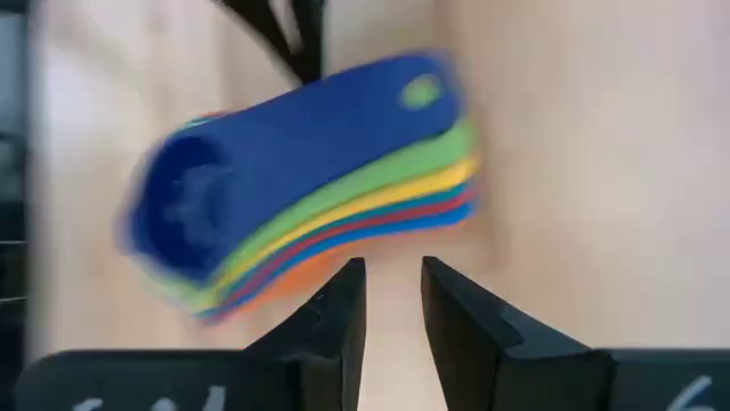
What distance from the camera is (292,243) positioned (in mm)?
130

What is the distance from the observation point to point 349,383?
0.068 m

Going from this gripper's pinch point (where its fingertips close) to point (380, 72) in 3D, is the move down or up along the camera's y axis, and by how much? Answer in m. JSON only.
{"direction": "up", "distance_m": 0.063}

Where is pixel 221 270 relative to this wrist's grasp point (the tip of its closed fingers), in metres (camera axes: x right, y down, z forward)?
(-0.061, 0.004, 0.023)

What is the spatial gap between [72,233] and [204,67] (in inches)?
6.21

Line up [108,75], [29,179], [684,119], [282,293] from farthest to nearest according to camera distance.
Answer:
[29,179] > [108,75] > [282,293] > [684,119]

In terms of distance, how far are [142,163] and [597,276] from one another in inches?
10.62

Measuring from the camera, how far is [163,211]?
0.459ft

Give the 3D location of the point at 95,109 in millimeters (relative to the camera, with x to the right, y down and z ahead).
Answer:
(-200, -74, 274)

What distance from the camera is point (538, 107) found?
16.2 centimetres

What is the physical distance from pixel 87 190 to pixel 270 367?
0.303m

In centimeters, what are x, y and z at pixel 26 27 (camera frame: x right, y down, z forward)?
(-29.2, -15.6, 31.9)

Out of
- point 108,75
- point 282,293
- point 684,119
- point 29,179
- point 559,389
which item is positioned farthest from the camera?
point 29,179

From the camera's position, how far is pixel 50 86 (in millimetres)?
298

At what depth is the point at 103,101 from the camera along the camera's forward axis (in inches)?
10.69

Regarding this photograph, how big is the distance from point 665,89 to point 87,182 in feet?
1.133

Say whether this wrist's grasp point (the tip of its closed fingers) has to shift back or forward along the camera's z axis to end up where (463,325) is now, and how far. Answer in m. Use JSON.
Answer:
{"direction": "back", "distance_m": 0.035}

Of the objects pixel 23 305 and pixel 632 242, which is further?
pixel 23 305

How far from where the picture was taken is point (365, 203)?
126mm

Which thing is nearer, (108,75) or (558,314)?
(558,314)

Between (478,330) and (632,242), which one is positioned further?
(632,242)

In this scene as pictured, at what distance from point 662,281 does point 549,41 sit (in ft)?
0.358

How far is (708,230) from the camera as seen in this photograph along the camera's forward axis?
13.6 centimetres

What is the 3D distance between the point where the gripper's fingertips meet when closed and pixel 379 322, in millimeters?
77

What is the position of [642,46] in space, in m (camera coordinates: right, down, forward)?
(0.114, -0.066, 0.150)

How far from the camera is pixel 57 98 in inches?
11.52

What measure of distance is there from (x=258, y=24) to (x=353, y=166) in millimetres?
76
